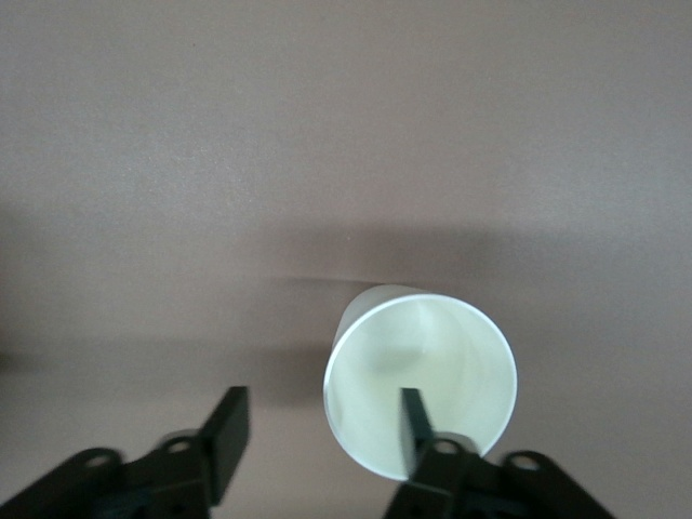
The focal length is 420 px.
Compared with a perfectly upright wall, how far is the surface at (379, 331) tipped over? 89 deg
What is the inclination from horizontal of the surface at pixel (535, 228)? 0 deg
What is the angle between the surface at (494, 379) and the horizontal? 86 deg
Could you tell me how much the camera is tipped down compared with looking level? 82 deg
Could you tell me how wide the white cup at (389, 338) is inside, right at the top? 7.3 centimeters
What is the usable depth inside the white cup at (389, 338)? 8.2 centimeters
